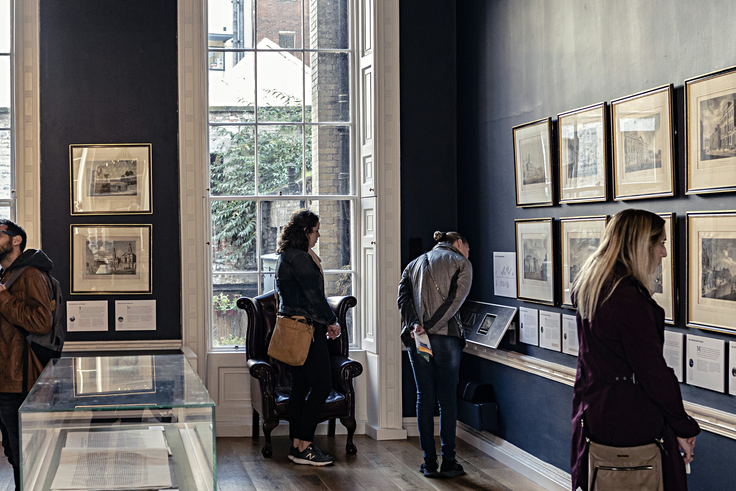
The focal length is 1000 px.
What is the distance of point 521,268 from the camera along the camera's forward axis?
21.7 ft

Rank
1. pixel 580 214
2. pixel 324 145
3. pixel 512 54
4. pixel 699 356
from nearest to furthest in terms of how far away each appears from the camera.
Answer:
pixel 699 356
pixel 580 214
pixel 512 54
pixel 324 145

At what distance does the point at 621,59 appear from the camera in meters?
5.33

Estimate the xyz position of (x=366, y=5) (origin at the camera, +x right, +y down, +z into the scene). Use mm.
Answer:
(-9, -1938, 8195)

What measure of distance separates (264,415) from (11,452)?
8.37 ft

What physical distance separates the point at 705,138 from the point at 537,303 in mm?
2166

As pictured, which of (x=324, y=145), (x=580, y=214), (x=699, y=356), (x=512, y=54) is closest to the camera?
(x=699, y=356)

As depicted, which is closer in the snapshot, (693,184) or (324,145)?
(693,184)

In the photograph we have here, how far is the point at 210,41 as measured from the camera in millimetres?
8166

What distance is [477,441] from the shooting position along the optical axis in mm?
7491

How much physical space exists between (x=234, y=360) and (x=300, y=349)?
1396 mm

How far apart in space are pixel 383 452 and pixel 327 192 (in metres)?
2.21

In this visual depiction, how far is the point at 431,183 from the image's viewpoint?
26.6 feet

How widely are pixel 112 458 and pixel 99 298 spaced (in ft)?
16.9

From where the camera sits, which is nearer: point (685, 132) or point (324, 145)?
point (685, 132)

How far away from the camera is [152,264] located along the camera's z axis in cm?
787

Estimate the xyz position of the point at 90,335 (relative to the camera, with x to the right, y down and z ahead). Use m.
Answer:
(-2.17, 0.70, 7.79)

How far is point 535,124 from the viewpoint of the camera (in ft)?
21.0

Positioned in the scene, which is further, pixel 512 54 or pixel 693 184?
pixel 512 54

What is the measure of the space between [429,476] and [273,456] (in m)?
1.26

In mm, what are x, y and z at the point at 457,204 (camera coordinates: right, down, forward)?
(722, -325, 8121)

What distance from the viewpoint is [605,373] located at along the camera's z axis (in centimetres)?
348

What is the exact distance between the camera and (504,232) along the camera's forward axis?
23.0ft
